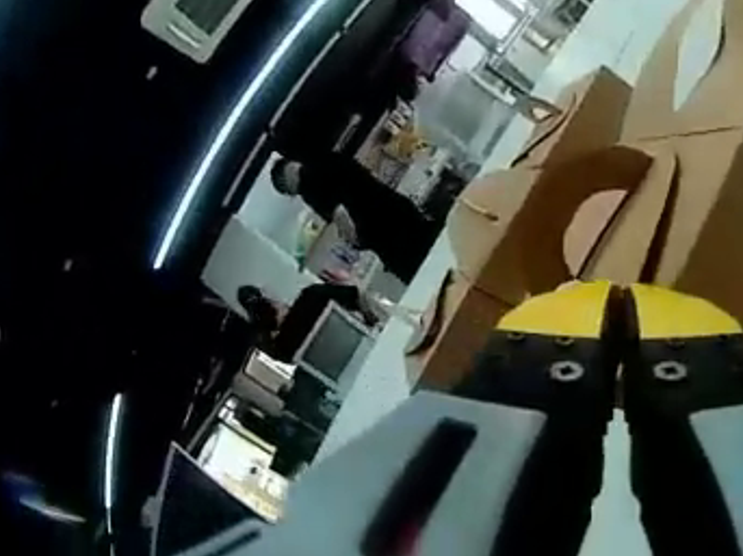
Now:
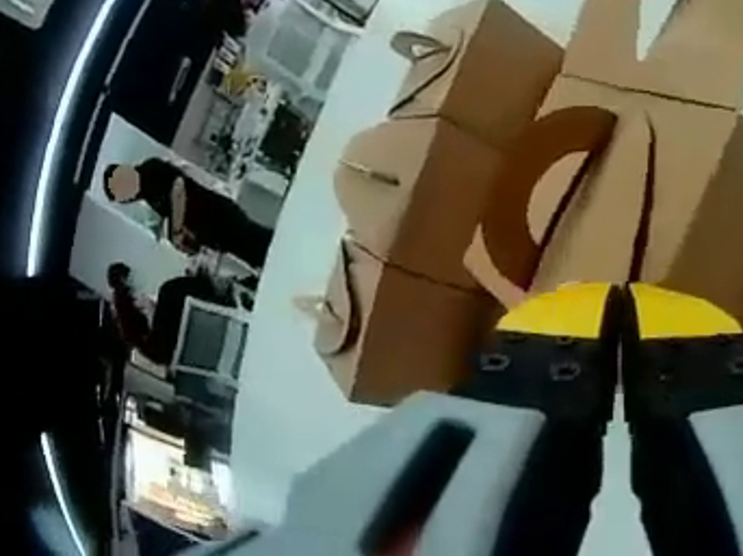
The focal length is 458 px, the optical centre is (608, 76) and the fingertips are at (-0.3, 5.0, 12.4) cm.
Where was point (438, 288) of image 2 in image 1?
[499, 307]
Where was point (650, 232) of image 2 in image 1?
[666, 251]
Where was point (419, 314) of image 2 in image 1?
[481, 328]
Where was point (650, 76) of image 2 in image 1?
[682, 124]
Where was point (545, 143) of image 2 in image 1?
[576, 176]
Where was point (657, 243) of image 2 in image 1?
[670, 260]
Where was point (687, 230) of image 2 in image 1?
[694, 244]
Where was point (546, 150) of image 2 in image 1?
[580, 183]
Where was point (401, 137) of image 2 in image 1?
[508, 182]
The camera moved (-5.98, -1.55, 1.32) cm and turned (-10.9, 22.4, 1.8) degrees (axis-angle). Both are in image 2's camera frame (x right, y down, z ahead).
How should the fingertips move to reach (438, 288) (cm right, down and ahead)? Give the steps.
In image 1: (499, 307)
Lens distortion: too large to triangulate
Estimated depth ~ 24.8 cm
Right of the camera ~ -10.5 cm
Down from the camera ~ 13.2 cm
From the fingertips = (right, down, depth) - fingertips = (-10.5, 13.2, 24.8) - (-0.3, 5.0, 12.4) = (-10.2, 8.2, 12.4) cm
Is that point where the fingertips would close? no
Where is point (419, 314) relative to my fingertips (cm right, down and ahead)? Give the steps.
In image 1: (481, 328)
Lens distortion: too large to triangulate
Estimated depth ~ 23.5 cm
Right of the camera ~ -11.6 cm
Down from the camera ~ 14.6 cm
From the fingertips = (right, down, depth) - fingertips = (-11.6, 14.6, 23.5) - (-0.3, 5.0, 12.4) = (-11.3, 9.6, 11.1) cm
Is that point where the fingertips would close? no
